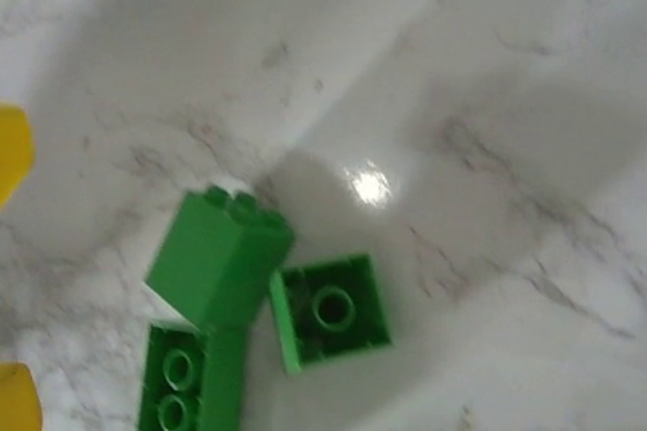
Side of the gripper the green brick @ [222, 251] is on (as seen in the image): left
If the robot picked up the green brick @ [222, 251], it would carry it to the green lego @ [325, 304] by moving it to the right in the frame.
